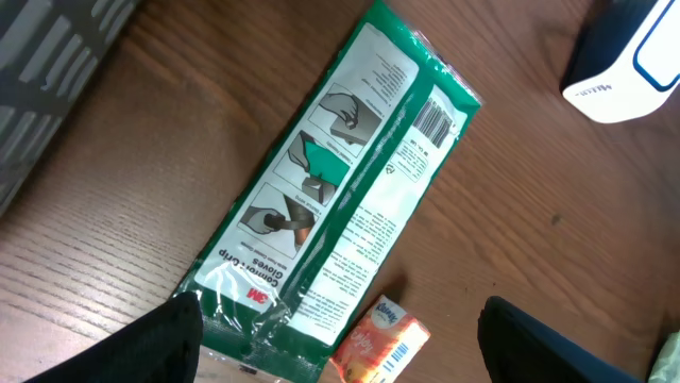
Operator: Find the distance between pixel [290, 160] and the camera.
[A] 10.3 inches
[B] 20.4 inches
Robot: [A] 10.3 inches
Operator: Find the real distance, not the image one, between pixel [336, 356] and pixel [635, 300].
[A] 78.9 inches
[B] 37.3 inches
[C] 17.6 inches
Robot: [C] 17.6 inches
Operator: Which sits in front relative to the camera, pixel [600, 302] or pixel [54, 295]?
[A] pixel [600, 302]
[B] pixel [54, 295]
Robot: [B] pixel [54, 295]
